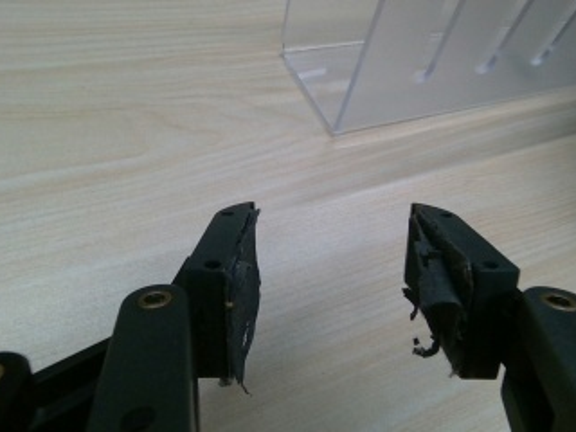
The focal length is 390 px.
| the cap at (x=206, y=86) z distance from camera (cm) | no cap in view |
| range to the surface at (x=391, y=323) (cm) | 14.2 |
